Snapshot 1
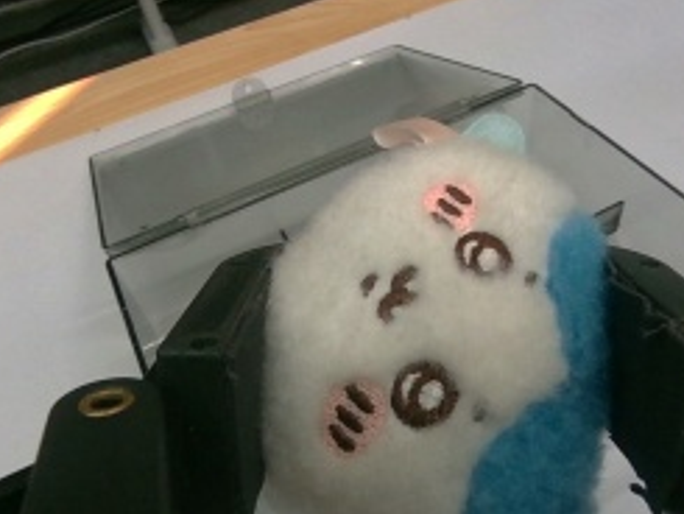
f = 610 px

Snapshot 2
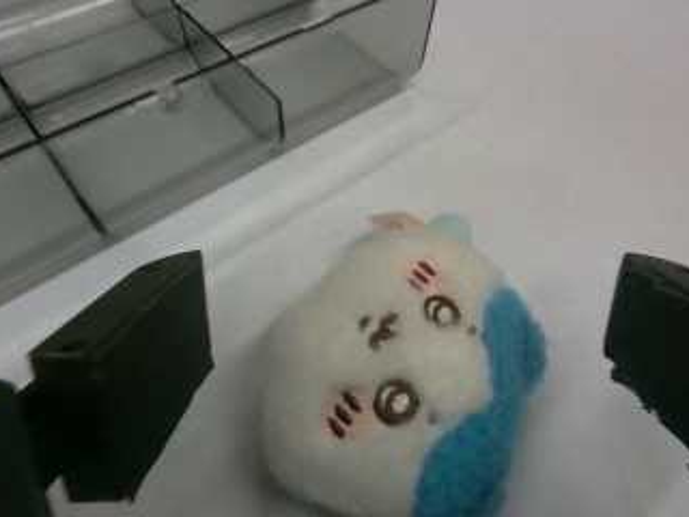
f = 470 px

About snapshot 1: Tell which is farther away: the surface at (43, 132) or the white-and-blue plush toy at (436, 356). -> Looks like the surface at (43, 132).
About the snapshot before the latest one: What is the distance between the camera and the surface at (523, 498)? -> Estimated at 2.8 inches.
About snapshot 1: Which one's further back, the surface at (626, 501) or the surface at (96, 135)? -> The surface at (96, 135).
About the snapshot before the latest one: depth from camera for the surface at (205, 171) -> Somewhere near 12.1 inches.
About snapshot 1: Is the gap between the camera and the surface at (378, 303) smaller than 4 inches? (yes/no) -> Yes
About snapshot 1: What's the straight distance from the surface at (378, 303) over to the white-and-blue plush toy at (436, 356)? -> That's roughly 0.4 inches.
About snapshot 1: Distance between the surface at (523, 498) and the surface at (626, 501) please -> It's about 5.2 inches.
